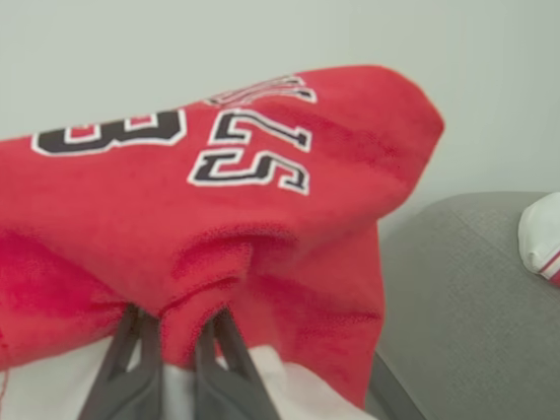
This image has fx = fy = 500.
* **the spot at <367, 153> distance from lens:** 129 mm.
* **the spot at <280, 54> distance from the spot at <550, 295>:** 374 mm.
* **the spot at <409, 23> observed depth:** 608 mm.
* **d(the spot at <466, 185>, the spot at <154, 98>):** 491 mm.
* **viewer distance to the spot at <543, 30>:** 689 mm.
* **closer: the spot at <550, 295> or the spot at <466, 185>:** The spot at <550, 295>.
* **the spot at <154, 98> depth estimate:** 534 mm.
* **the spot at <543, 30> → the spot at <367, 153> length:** 667 mm.
